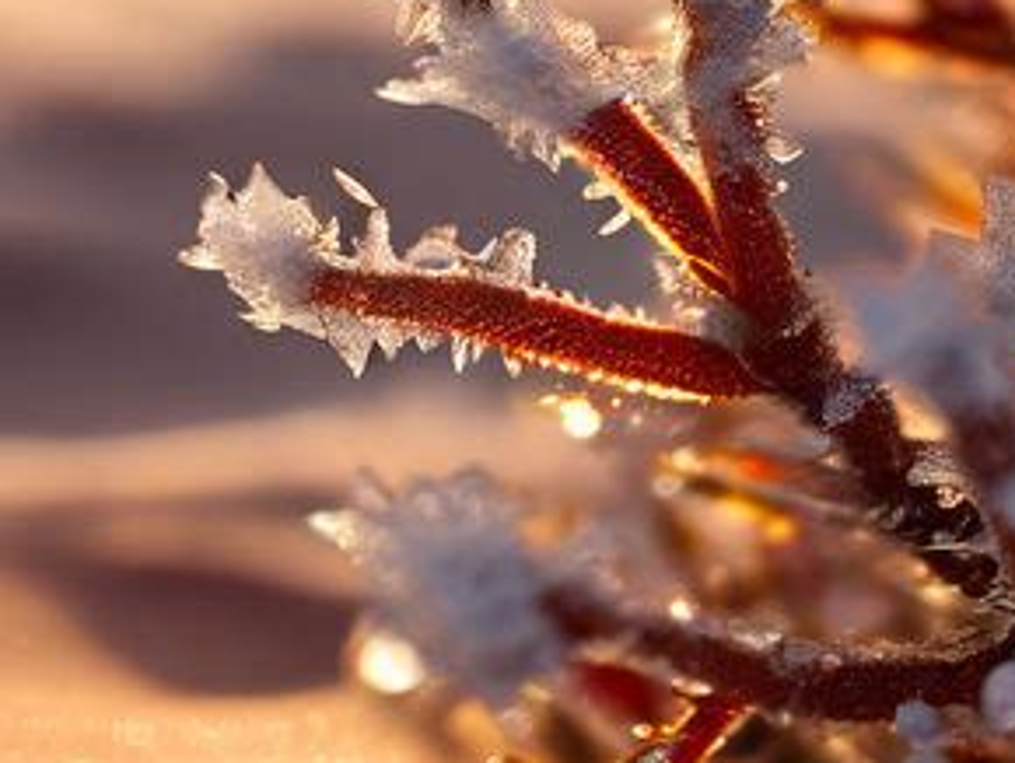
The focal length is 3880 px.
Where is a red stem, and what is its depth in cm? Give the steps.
Position in the image: (782, 659)
Edge pixels: (558, 624), (978, 691)
Size in the image = sqrt((978 - 558)^2 + (691 - 624)^2) = 425 px
Actual size ≈ 3.1 cm
Depth = focal length * actual size / size in the image = 3880 * 3.1 / 425 = 28.3 cm
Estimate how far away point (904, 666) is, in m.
0.287
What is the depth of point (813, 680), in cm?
28.2
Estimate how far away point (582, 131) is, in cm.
27.7
